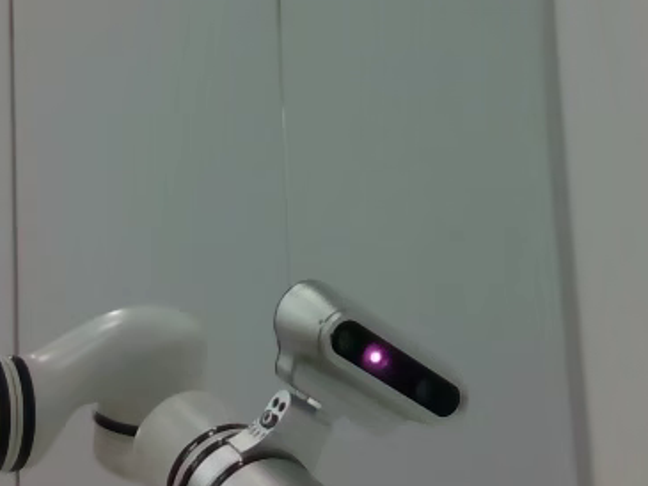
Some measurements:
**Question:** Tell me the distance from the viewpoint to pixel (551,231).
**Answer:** 1.36 m.

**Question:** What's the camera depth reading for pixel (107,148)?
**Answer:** 1.35 m.

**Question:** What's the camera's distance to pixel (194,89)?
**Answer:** 1.36 m.

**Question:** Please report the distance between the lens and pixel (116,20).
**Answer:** 1.36 m.

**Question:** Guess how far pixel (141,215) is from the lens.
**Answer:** 1.35 m.

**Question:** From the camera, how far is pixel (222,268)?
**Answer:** 1.35 m.

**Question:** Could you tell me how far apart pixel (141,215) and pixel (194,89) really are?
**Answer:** 0.17 m.

